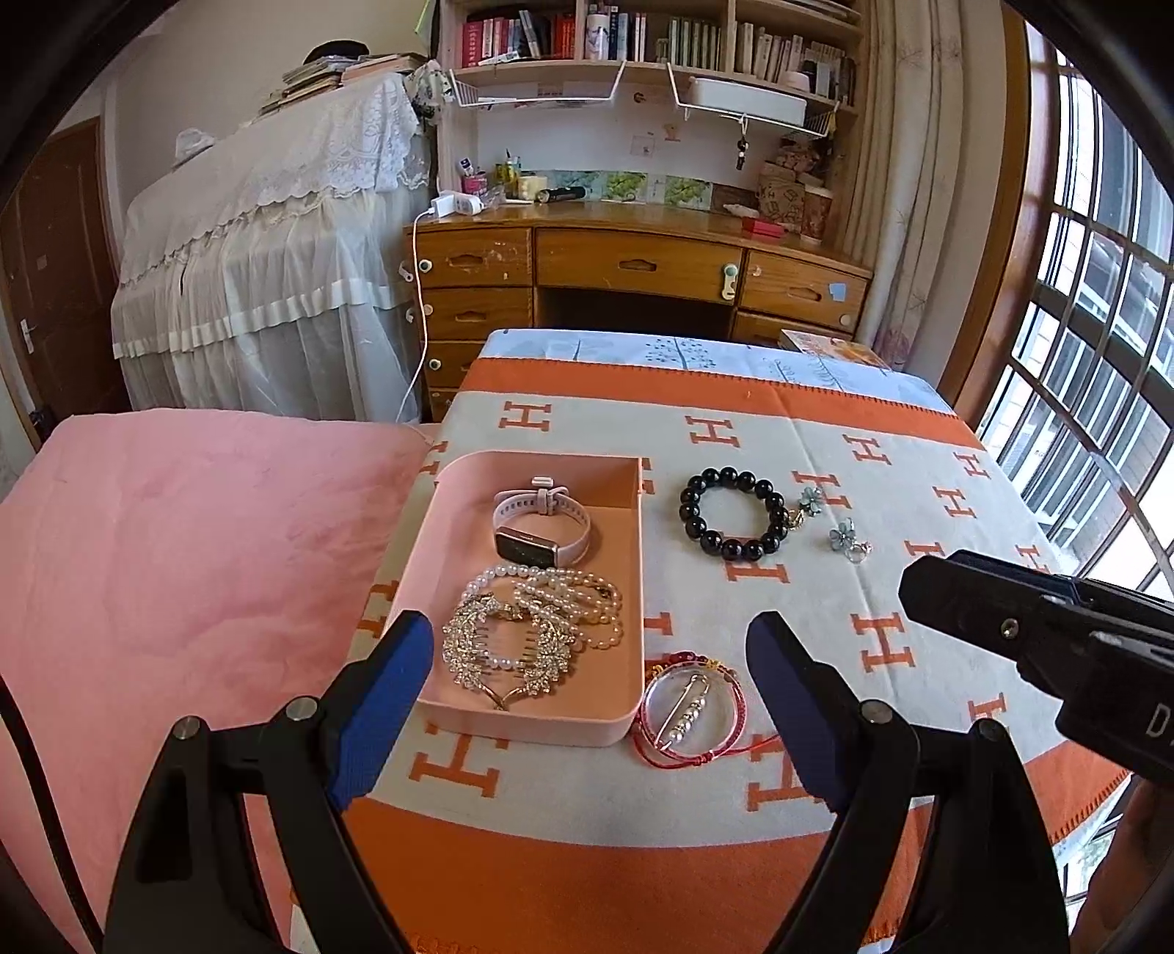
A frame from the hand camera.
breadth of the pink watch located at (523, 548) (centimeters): 6.8
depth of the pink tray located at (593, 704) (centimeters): 22.4
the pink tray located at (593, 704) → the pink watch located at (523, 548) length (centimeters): 10.5
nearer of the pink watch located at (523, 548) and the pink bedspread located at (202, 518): pink watch
